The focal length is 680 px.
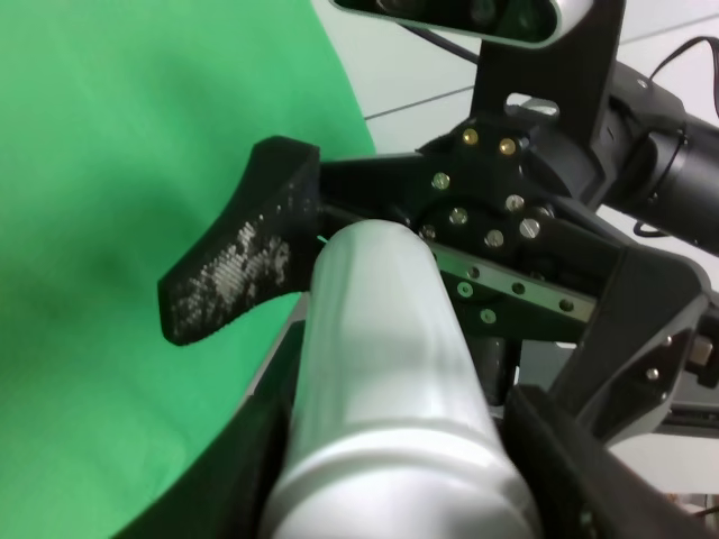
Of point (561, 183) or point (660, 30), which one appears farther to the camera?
point (660, 30)

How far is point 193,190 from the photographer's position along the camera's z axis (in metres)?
0.49

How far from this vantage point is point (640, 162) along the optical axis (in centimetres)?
34.2

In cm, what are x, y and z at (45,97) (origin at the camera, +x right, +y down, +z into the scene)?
(-17.9, -9.7, 39.5)

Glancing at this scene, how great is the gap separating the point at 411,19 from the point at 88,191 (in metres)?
0.26

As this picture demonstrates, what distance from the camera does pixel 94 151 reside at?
16.50 inches

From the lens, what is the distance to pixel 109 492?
15.54 inches

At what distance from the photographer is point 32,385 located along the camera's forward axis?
364mm

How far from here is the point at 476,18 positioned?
8.46 inches

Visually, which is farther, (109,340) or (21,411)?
(109,340)

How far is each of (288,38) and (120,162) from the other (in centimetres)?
24.8

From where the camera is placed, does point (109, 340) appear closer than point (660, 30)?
Yes

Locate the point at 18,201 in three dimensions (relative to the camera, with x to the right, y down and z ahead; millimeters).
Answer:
(-183, -35, 372)

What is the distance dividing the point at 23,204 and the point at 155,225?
9.2 cm

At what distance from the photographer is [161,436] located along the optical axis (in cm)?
43.2

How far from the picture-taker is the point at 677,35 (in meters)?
0.66

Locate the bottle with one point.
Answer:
(381, 372)

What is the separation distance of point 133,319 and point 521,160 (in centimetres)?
29.1
